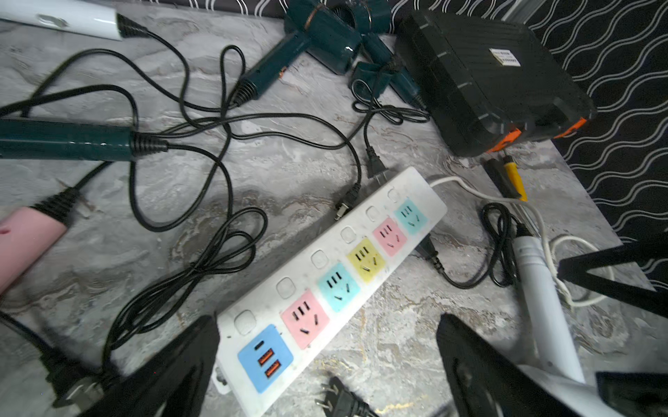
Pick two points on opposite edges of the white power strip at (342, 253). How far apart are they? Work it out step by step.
Actual size ≈ 30.9 cm
Edges: (218, 389), (417, 172)
Size in pixels = √((417 − 218)² + (389 − 172)²) = 294 px
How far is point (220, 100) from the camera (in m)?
0.313
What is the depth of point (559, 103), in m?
0.438
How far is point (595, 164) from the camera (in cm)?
50.7
